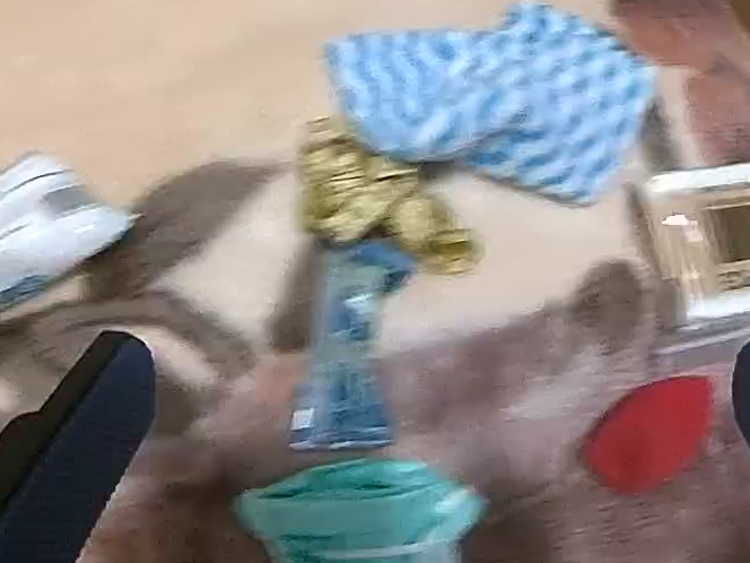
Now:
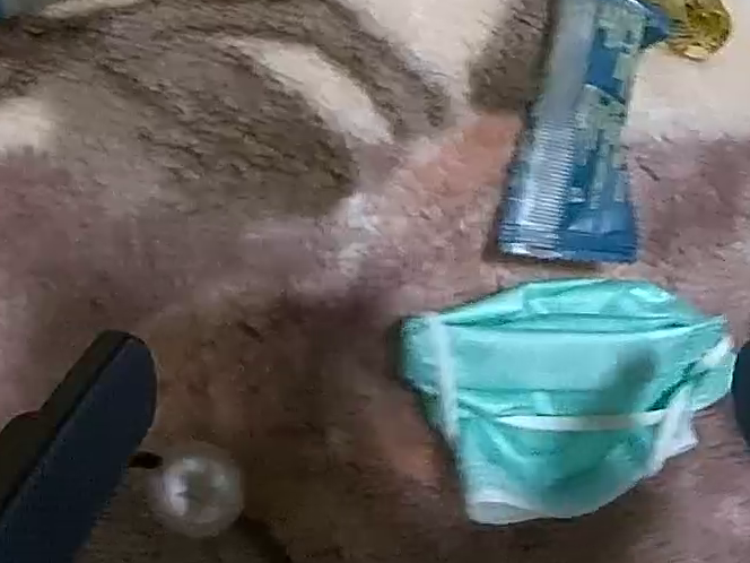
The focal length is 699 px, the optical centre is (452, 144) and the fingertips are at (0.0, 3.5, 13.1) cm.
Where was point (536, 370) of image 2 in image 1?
[325, 523]
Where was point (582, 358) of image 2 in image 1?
[353, 514]
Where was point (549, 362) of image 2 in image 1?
[332, 517]
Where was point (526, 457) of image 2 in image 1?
out of view
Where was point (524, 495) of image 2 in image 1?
out of view
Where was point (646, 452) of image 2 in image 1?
out of view
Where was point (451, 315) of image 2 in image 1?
[265, 491]
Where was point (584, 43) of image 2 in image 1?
[335, 301]
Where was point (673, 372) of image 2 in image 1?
[419, 519]
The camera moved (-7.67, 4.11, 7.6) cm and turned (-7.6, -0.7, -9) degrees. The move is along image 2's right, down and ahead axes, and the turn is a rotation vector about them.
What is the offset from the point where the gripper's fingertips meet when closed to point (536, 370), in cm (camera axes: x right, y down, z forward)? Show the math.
Same point in image 1: (325, 523)
Lens distortion: too large to triangulate
Depth by eye ≈ 15.0 cm
Right of the camera ≈ 1.9 cm
Down from the camera ≈ 5.1 cm
Offset = (right, down, depth) − fingertips = (1.9, 5.1, 15.0) − (0.0, 3.5, 13.1) = (1.9, 1.6, 1.9) cm
Is that point where the fingertips would close? no
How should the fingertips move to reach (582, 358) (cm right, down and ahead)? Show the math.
Same point in image 1: (353, 514)
Lens distortion: too large to triangulate
Depth by eye ≈ 15.0 cm
Right of the camera ≈ 2.9 cm
Down from the camera ≈ 4.8 cm
Offset = (right, down, depth) − fingertips = (2.9, 4.8, 15.0) − (0.0, 3.5, 13.1) = (2.9, 1.3, 1.9) cm
Is that point where the fingertips would close? maybe
